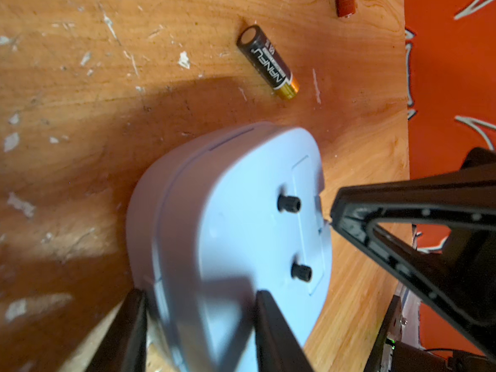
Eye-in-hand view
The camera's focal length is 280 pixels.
Q1. Please estimate the fingertips' distance from the black-and-gold battery. Report lengths in cm.
A1. I'd put it at 11.3 cm.

